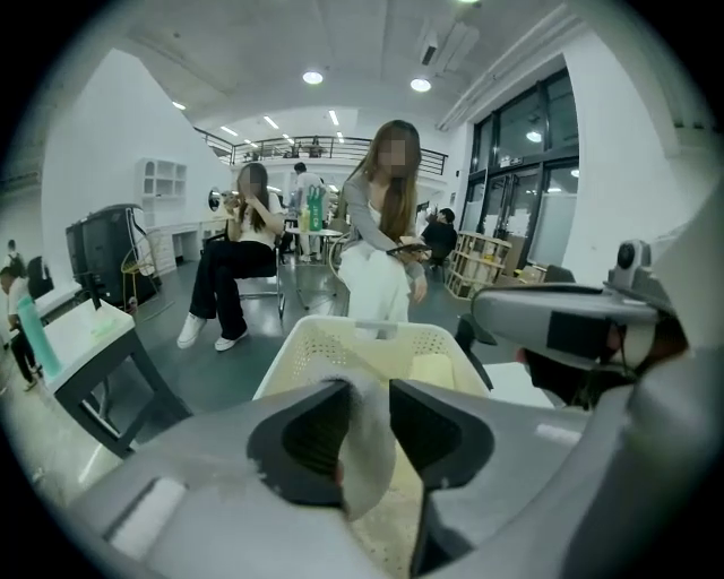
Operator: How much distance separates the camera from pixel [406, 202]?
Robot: 70 cm.
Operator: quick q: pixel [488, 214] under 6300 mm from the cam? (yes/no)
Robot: Yes.
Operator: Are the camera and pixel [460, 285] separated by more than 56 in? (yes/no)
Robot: Yes.
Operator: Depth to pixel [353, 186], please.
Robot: 68 cm.
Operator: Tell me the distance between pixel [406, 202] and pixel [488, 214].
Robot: 387 cm.
